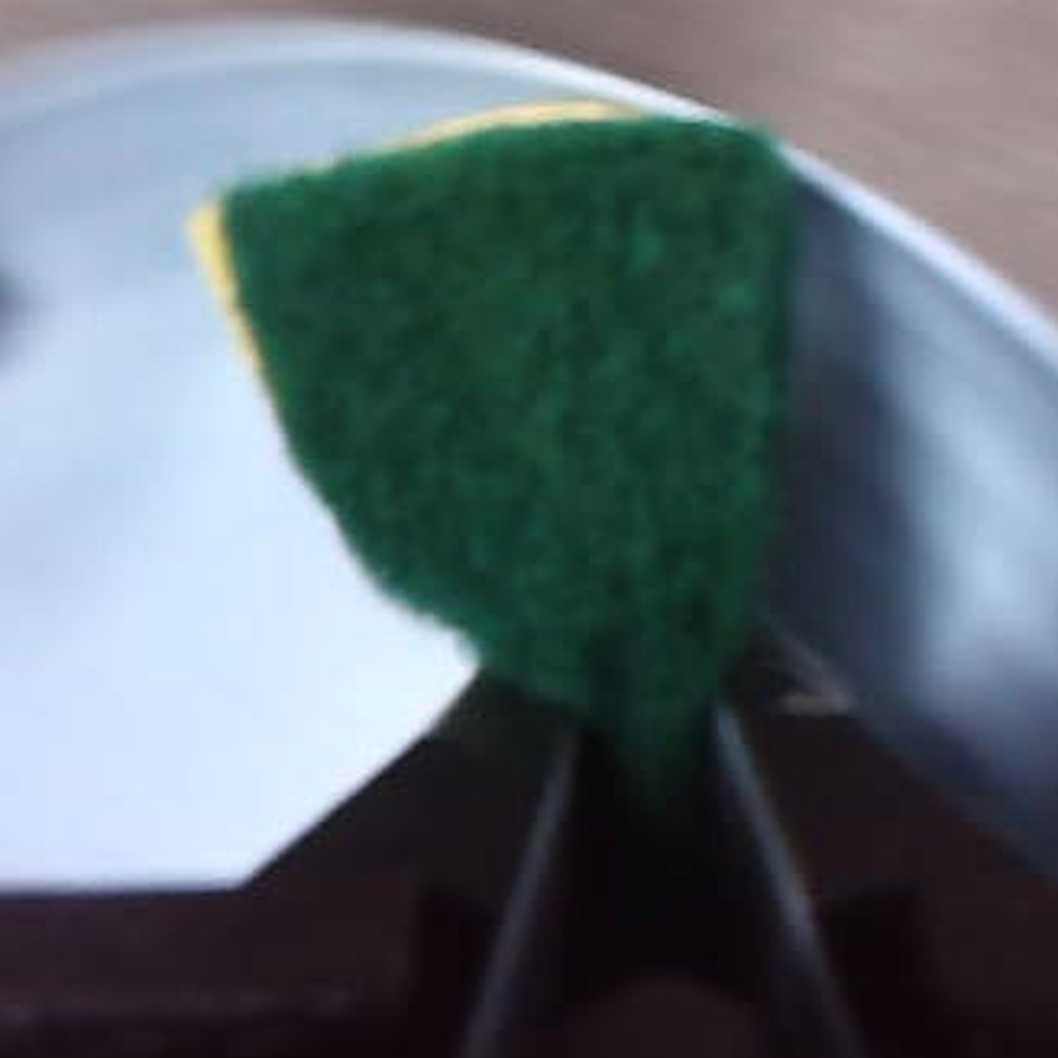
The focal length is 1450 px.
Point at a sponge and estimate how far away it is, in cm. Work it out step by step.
Position in the image: (509, 321)
Endpoints: (285, 436), (770, 460)
Apparent span = sqrt((770 - 285)^2 + (460 - 436)^2) = 486 px
Real span ≈ 3.7 cm
Depth = focal length * real span / apparent span = 1450 * 3.7 / 486 = 11.0 cm
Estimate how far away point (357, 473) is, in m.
0.110
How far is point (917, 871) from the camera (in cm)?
8.2
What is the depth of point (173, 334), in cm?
21.8
